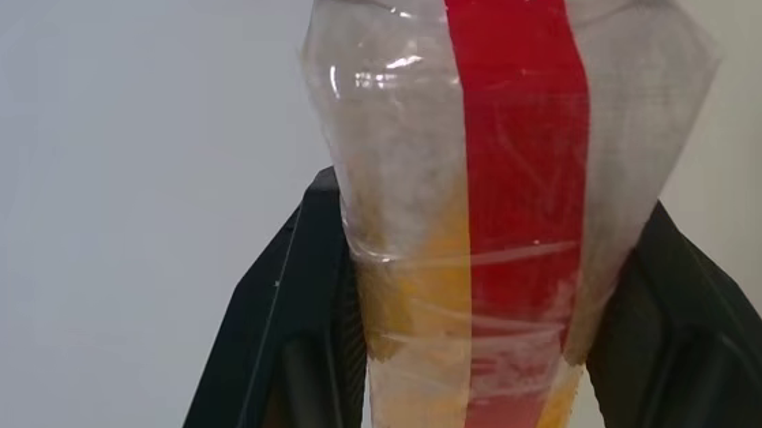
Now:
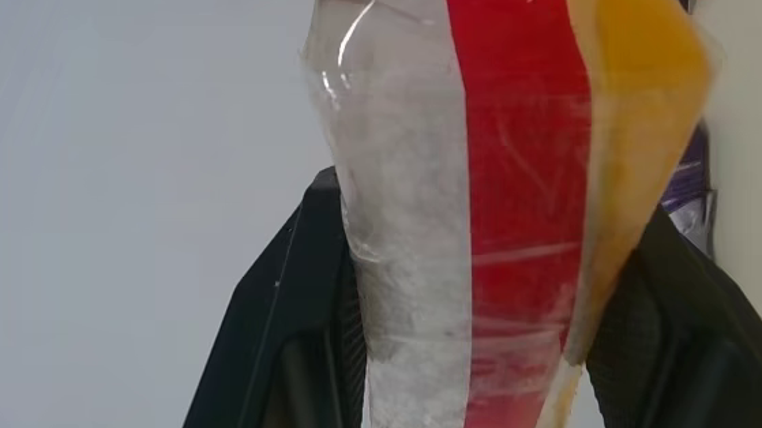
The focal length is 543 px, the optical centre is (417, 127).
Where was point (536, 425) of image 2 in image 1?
on the gripper
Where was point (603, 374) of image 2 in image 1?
on the gripper
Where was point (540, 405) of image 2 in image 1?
on the gripper
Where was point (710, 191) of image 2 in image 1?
hidden
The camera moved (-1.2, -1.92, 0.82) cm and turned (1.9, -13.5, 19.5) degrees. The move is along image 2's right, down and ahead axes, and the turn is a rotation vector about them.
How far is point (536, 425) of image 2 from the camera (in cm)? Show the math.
In image 1: it moves with the camera, so can't triangulate
Depth ≈ 8.5 cm
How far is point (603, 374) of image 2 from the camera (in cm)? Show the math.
In image 1: it moves with the camera, so can't triangulate
Depth ≈ 7.4 cm
